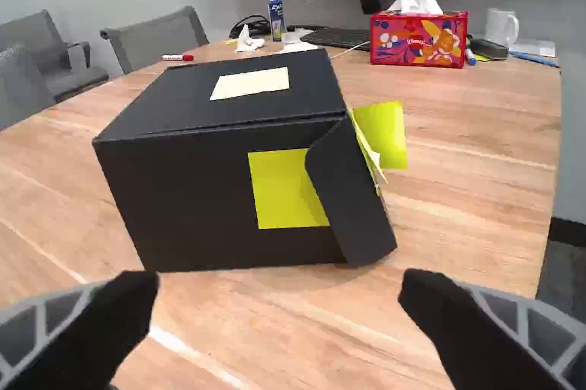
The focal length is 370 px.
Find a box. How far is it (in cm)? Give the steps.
Location: (233, 163)
Edges: (108, 183), (363, 154)
Size in pixels = sqrt((363 - 108)**2 + (183 - 154)**2) = 257 px
True size ~ 21.8 cm
Depth = focal length * true size / size in pixels = 370 * 21.8 / 257 = 31.4 cm
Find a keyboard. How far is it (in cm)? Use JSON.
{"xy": [327, 36], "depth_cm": 122.2}
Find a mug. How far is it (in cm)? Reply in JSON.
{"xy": [502, 23], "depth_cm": 96.6}
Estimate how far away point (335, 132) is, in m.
0.273
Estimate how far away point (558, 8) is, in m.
0.973
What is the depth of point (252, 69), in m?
0.417
